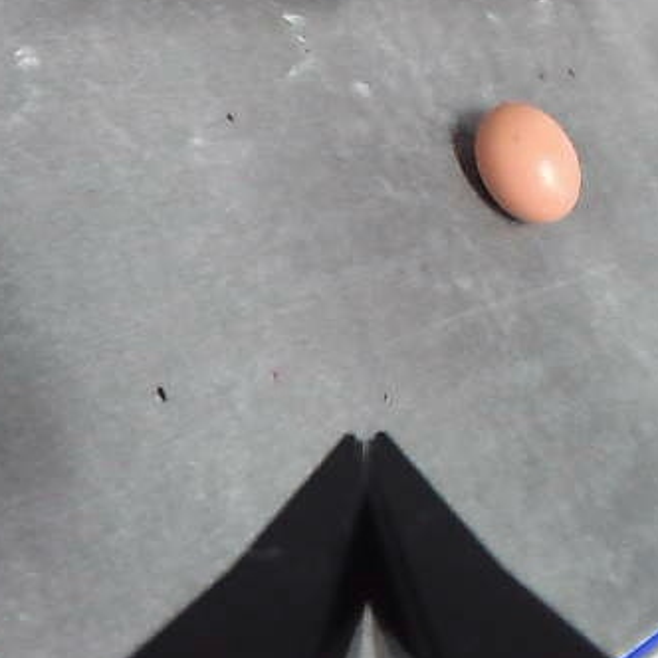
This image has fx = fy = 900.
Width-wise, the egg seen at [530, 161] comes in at 5.1 centimetres.
